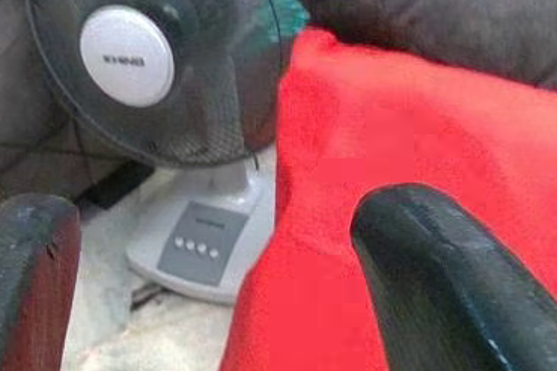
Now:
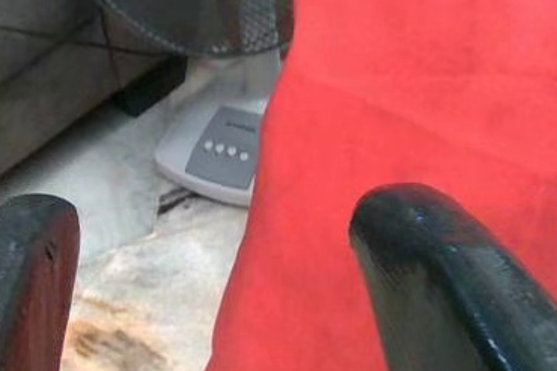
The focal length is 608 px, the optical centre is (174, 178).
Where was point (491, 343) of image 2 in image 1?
on the gripper
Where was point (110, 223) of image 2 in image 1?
[84, 320]
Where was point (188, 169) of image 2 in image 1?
[160, 265]
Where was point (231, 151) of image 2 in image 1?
[201, 248]
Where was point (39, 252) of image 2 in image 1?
on the gripper
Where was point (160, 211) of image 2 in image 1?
[132, 307]
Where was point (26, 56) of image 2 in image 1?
[2, 164]
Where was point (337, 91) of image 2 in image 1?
[300, 243]
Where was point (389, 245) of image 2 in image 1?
on the gripper
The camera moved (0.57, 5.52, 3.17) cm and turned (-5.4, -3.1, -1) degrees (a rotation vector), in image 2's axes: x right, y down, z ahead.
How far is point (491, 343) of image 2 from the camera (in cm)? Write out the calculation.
Match in image 1: it moves with the camera, so can't triangulate
Estimated depth ≈ 6.3 cm
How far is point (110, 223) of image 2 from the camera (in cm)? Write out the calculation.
Match in image 1: (84, 320)
Lens distortion: small
Without the rotation = (84, 320) rotated by (5.4, 3.1, 1) degrees = (117, 259)
Shift in y = 259 − 223 = 36 px
Pixels from centre = 259 − 178 = 81 px
Depth = (focal length × move down − pixels from centre × move ahead) / shift = (608 × 5.52 − 81 × 3.17) / 36 = (3356.16 − 256.77) / 36 = 3099.39 / 36 = 86.1 cm
